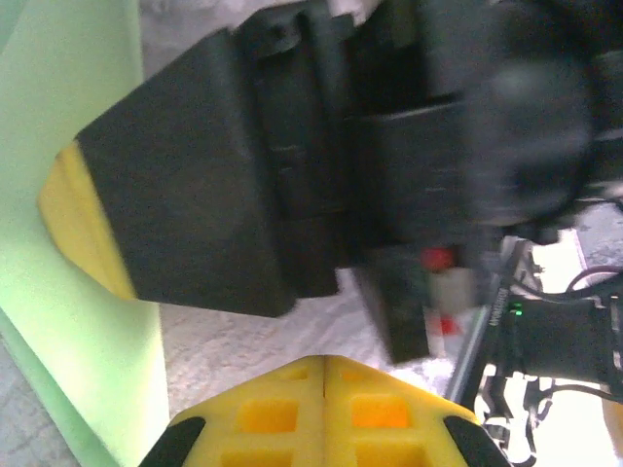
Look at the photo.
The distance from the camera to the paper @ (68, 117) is 0.112 metres.
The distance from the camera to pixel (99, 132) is 0.074 metres.
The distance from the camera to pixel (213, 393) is 0.134 metres.
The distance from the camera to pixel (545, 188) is 0.084 metres.
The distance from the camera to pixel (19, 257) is 0.100 metres.
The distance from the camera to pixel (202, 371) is 0.132 metres.
